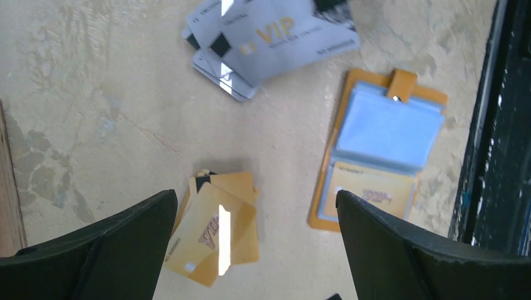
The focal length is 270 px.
Q: does the gripper need to shift right to line up with the card holder located at (389, 120)
(yes/no)
A: Yes
Q: What's the spacing between the jaw tips and the orange-gold card located at (192, 259) in inches? Round it. Don't use digits.
A: Five inches
Q: After a 7 inches push forward along its pointing axis, is the end effector still shy of the card holder located at (389, 120)? (yes/no)
A: No
